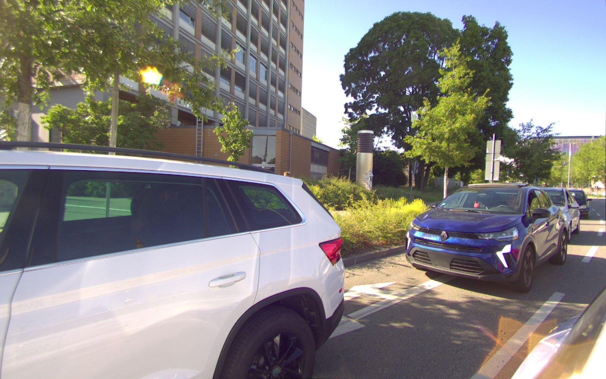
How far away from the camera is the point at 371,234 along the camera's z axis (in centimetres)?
696

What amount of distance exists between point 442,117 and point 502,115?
22350mm

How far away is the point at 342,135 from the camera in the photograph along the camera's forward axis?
23036 millimetres

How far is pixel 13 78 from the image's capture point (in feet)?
11.6

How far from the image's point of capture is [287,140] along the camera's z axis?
78.0ft

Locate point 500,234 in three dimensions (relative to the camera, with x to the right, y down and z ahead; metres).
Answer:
(2.87, 0.66, 4.46)

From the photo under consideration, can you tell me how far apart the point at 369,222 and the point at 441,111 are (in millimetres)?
6372

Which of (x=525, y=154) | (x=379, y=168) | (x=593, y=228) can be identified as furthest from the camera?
(x=379, y=168)

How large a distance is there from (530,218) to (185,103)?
18.0 feet

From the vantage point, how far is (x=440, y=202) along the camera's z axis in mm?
6118

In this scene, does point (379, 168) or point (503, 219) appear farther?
point (379, 168)

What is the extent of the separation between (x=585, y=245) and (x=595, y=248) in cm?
48

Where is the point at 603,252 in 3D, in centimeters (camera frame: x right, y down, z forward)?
(727, 152, 749)

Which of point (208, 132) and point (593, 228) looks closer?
point (593, 228)

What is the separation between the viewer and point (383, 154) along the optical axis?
4415 centimetres

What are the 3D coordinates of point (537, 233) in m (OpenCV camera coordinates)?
(3.78, 0.72, 4.97)

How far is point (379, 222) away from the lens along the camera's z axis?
25.7 feet

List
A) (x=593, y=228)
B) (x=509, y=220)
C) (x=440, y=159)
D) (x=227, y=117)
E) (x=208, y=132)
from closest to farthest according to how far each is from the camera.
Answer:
(x=509, y=220) < (x=440, y=159) < (x=593, y=228) < (x=227, y=117) < (x=208, y=132)

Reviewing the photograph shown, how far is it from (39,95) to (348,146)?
19.8 m

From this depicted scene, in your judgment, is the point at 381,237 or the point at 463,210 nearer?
the point at 463,210

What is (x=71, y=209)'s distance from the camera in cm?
135

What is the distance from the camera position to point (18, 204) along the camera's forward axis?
4.27ft

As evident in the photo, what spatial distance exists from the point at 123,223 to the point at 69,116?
21948 millimetres
